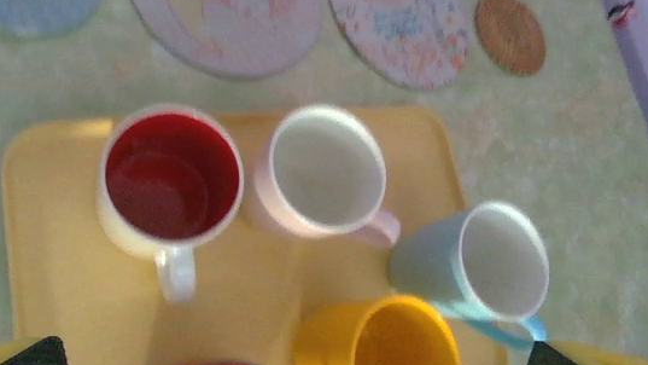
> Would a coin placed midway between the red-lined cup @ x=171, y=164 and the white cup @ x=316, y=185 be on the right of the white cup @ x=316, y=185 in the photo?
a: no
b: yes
a: no
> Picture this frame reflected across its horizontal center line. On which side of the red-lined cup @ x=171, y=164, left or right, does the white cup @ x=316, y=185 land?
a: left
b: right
b: right
